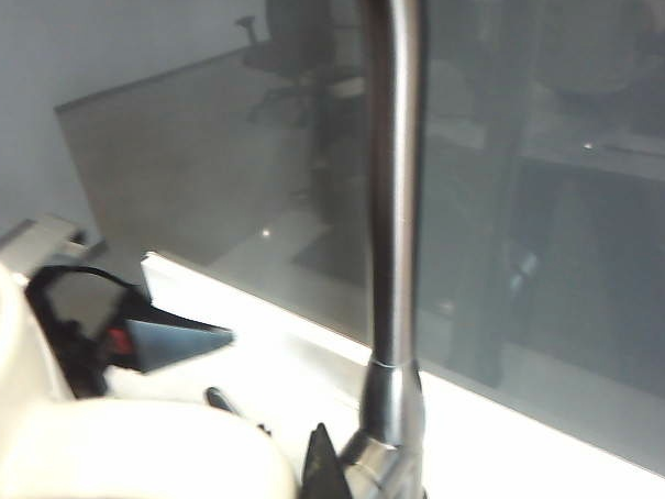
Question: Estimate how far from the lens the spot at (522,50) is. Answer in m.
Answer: ~0.219 metres

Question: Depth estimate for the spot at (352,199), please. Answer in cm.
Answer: ~32.4 centimetres

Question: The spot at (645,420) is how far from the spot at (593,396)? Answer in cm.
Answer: ~2.8 centimetres

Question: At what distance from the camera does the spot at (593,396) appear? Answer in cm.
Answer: ~28.8 centimetres

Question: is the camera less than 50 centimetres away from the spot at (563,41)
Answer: yes

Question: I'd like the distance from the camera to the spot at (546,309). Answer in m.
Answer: ~0.278 metres

